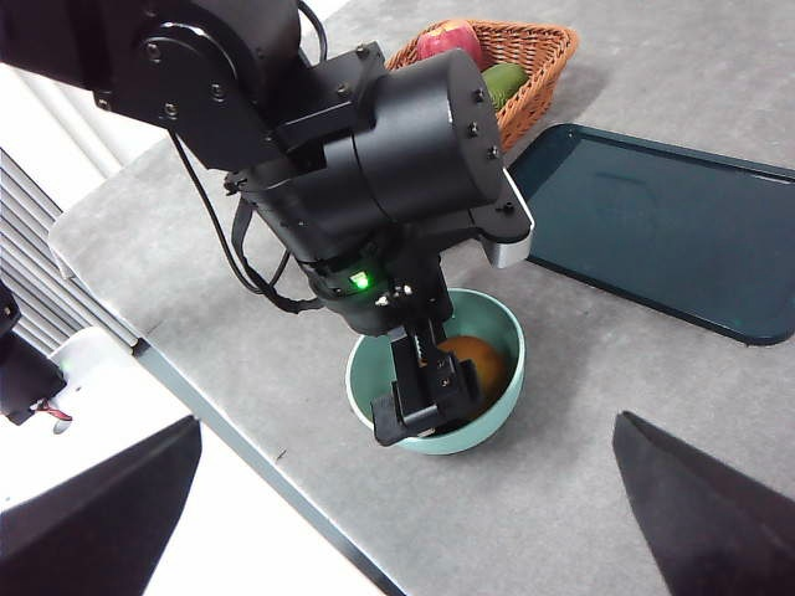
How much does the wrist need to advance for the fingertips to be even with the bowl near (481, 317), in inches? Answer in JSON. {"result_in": 9.8}
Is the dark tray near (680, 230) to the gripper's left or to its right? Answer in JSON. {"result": "right"}
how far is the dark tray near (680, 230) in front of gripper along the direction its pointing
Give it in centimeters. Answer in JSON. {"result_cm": 32.1}
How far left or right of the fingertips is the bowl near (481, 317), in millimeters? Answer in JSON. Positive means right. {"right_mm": 50}
